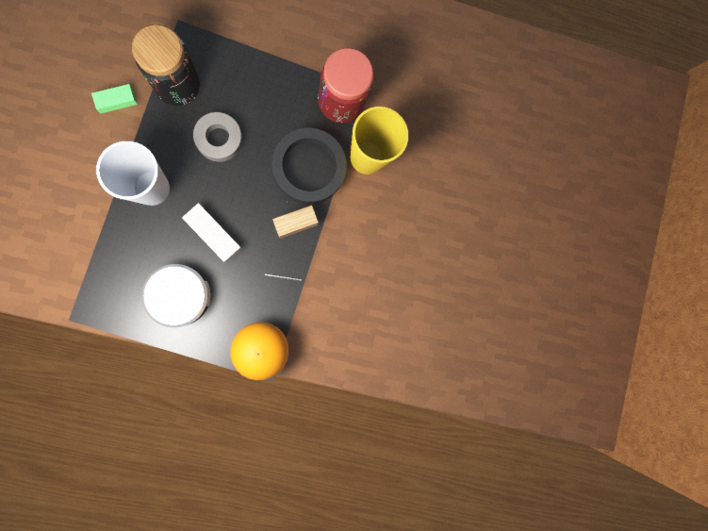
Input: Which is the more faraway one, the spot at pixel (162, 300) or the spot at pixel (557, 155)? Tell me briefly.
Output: Looks like the spot at pixel (557, 155).
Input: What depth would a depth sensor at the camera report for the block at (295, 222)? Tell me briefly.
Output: 68.7 cm from the camera.
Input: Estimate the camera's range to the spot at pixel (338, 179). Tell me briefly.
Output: 70.7 cm.
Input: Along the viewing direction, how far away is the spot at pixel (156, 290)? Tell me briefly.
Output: Roughly 65.8 cm from the viewpoint.
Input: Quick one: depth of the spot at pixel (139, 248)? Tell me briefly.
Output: 69.1 cm from the camera.
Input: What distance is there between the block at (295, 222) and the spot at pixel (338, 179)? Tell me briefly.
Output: Around 8.8 cm.
